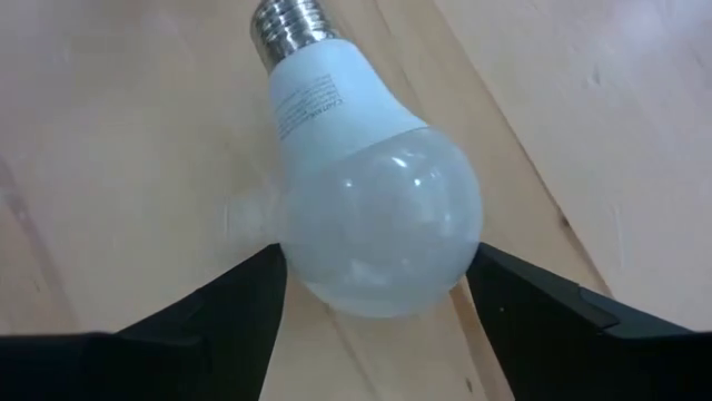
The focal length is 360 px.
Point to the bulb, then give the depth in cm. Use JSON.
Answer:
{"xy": [373, 217], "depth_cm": 9.3}

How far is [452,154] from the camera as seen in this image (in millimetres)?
102

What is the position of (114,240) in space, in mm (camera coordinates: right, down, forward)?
(-98, 16, 146)

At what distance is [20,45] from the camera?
0.499ft

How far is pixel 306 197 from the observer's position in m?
0.099

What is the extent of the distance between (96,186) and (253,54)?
3.30 inches

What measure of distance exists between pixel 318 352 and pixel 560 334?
9.5cm

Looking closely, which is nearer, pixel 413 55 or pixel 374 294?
pixel 374 294

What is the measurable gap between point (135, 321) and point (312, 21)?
13.1 cm

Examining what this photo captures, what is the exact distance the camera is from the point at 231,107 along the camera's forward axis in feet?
0.484

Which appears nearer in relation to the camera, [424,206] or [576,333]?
[576,333]

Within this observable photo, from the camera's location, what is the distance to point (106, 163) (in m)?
0.148

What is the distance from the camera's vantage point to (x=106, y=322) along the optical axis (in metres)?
0.145

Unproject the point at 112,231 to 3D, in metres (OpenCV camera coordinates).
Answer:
(-0.098, 0.012, 0.146)

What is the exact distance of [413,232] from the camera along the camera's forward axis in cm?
9.4

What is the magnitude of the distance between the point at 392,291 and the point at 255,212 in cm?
7.2

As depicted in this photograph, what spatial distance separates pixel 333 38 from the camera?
0.350 ft

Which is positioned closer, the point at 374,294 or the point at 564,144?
the point at 374,294
